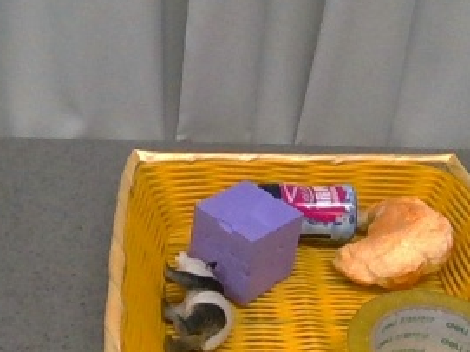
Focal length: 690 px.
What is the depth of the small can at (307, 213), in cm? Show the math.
Real size ≈ 4.2 cm
Opposite edges: (307, 186), (307, 238)
Apparent size = 238 - 186 = 52 px
Depth = focal length * real size / apparent size = 690 * 4.2 / 52 = 55.7 cm
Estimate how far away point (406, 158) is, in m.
0.590
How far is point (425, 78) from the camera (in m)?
0.705
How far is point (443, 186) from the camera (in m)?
0.582
